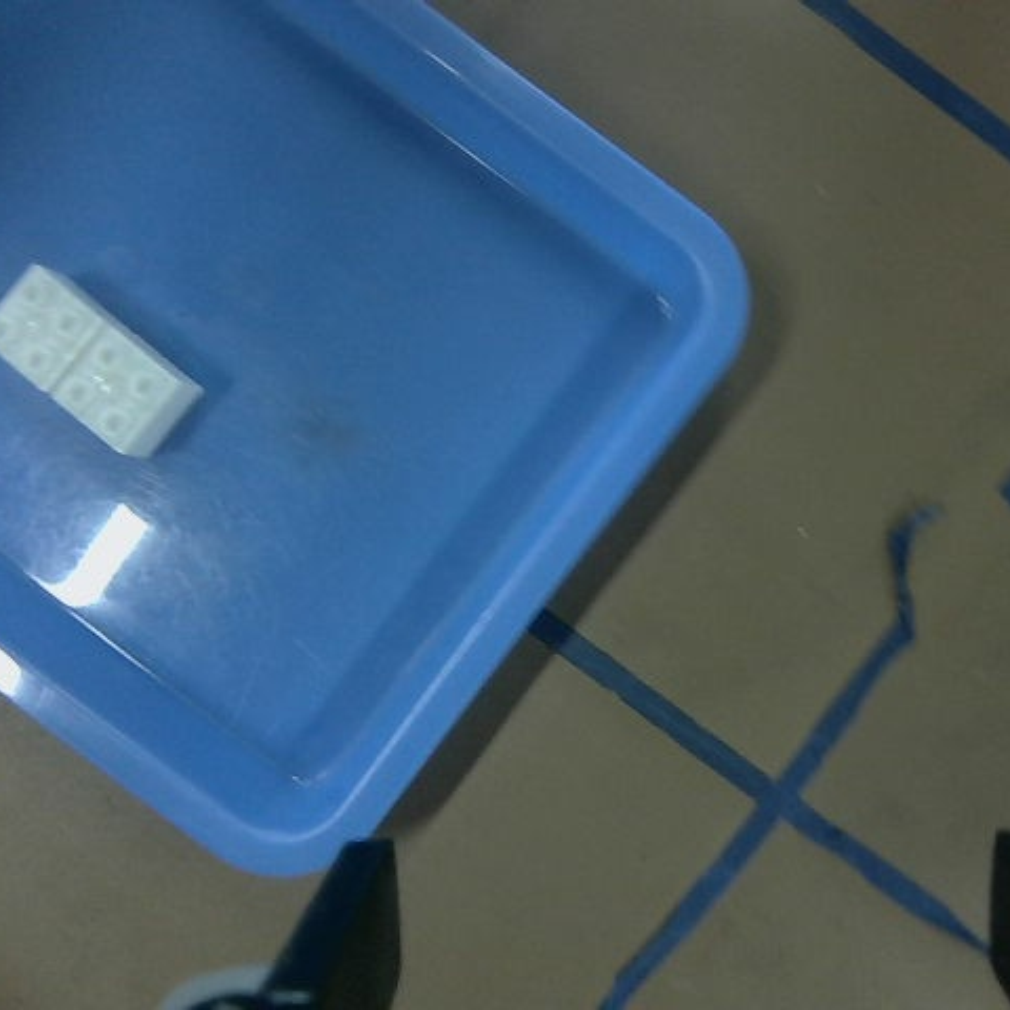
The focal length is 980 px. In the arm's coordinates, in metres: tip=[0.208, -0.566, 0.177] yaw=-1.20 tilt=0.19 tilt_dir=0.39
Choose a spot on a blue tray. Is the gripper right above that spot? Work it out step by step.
Blue tray: pixel (447, 316)
Spot straight below the gripper: (659, 713)
Offset right in the image ~ -0.072 m
Offset up in the image ~ 0.141 m
Image right, in the arm's axes = (cos(yaw), sin(yaw)) = (cos(-1.20), sin(-1.20)) = (0.362, -0.932)
Image up, in the arm's axes = (-sin(yaw), cos(yaw)) = (0.932, 0.362)
Move = offset right * image right + offset up * image up = -0.072 * (0.362, -0.932) + 0.141 * (0.932, 0.362) = (0.105, 0.118) m
Target = tip + move = (0.208, -0.566) + (0.105, 0.118) = (0.313, -0.448) m
Length of the move = sqrt(0.105**2 + 0.118**2) = 0.158 m
Lined up (within 0.02 m)? 0.158 >= 0.02, so no
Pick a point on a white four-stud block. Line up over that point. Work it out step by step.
White four-stud block: pixel (57, 337)
Spot straight below the gripper: (659, 713)
Offset right in the image ~ -0.201 m
Offset up in the image ~ 0.132 m
Image right, in the arm's axes = (cos(yaw), sin(yaw)) = (cos(-1.20), sin(-1.20)) = (0.362, -0.932)
Image up, in the arm's axes = (-sin(yaw), cos(yaw)) = (0.932, 0.362)
Move = offset right * image right + offset up * image up = -0.201 * (0.362, -0.932) + 0.132 * (0.932, 0.362) = (0.050, 0.235) m
Target = tip + move = (0.208, -0.566) + (0.050, 0.235) = (0.258, -0.331) m
Length of the move = sqrt(0.050**2 + 0.235**2) = 0.240 m
Lined up before moving (within 0.02 m)? 0.240 >= 0.02, so no
